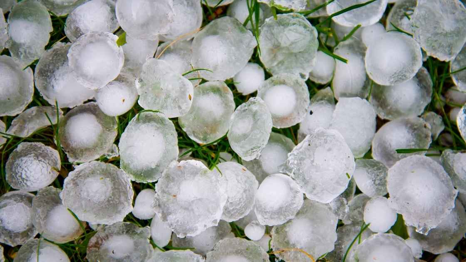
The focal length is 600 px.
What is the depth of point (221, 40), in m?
0.356
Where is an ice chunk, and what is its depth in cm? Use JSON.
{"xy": [98, 193], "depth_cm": 34.8}
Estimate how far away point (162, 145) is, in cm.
34.8
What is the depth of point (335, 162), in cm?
34.3
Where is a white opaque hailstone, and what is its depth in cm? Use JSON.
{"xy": [415, 192], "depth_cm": 34.7}
